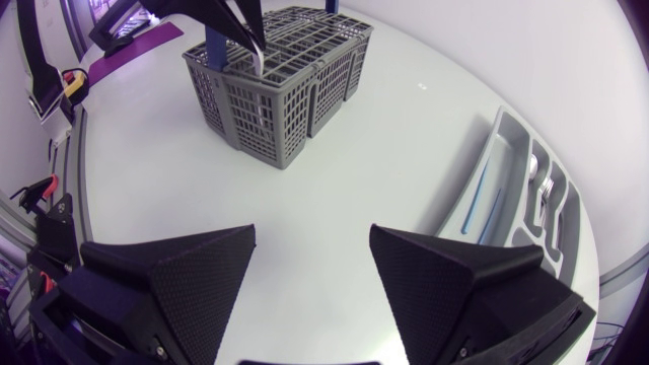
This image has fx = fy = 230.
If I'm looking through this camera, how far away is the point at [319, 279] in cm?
20.4 centimeters
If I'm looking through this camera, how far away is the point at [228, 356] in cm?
15.1 centimeters
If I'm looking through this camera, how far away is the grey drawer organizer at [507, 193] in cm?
26.6 centimeters
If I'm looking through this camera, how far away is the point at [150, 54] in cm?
44.7 centimeters
